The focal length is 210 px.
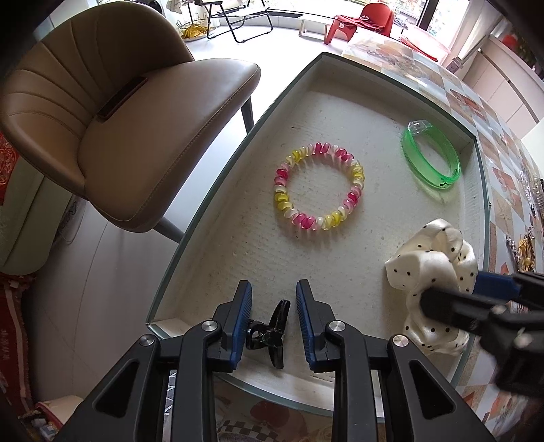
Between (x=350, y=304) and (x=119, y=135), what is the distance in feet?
1.653

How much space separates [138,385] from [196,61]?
0.649 metres

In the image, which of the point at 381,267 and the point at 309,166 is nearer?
the point at 381,267

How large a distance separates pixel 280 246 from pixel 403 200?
107 mm

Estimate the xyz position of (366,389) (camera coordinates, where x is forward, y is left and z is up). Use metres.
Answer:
(0.043, -0.026, -0.044)

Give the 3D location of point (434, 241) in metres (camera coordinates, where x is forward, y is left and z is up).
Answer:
(0.087, -0.084, -0.005)

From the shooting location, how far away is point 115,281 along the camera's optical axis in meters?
0.681

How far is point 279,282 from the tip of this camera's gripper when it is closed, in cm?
0.5

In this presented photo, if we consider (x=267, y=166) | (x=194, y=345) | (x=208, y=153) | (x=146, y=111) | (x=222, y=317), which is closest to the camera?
(x=194, y=345)

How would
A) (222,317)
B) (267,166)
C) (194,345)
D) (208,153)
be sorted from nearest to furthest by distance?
(194,345)
(222,317)
(267,166)
(208,153)

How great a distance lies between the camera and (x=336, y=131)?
0.163m

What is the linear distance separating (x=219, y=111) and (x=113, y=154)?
0.234 m

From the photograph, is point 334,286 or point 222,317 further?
point 334,286

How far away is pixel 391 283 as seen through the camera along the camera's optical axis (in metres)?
0.119

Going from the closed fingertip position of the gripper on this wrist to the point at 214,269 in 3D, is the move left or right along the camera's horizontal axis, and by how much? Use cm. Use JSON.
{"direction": "left", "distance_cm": 3.9}

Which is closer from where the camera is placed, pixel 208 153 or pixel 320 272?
pixel 320 272

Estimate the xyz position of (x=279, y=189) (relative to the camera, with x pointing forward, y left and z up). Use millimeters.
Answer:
(140, -3, 29)

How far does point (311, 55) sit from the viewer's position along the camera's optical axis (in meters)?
1.088

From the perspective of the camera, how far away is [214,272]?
0.425 feet

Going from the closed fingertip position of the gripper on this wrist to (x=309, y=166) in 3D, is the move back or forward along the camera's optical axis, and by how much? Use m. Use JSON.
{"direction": "forward", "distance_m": 0.021}

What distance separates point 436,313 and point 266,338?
0.304 feet

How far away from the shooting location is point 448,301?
0.254ft

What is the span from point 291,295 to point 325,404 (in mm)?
74

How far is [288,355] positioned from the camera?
0.117 meters

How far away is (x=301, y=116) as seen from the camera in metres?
0.167

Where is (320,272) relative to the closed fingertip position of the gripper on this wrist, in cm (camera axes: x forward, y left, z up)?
(0.0, -3.0, 0.9)

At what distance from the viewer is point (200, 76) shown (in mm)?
370
